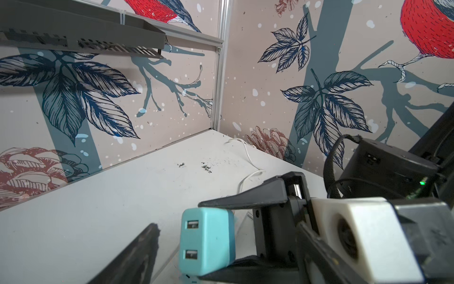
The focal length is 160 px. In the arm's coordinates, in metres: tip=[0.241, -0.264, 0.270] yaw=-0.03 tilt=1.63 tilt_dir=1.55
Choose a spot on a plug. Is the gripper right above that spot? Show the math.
Plug: pixel (206, 239)
Spot straight below the gripper: (217, 281)
Offset right in the image ≈ -0.010 m
Offset up in the image ≈ 0.013 m
Image right, in the arm's axes = (cos(yaw), sin(yaw)) = (cos(-0.03), sin(-0.03)) = (1.000, -0.030)
Image up, in the arm's axes = (-sin(yaw), cos(yaw)) = (0.030, 1.000)
Move = offset right · image right + offset up · image up = -0.010 · (1.000, -0.030) + 0.013 · (0.030, 1.000) = (-0.010, 0.013) m
New position = tip + move = (0.241, -0.264) + (-0.010, 0.013) = (0.231, -0.251) m
Distance to move = √((-0.010)² + 0.013²) = 0.016 m
Lined up (within 0.02 m)? 0.016 < 0.02, so yes
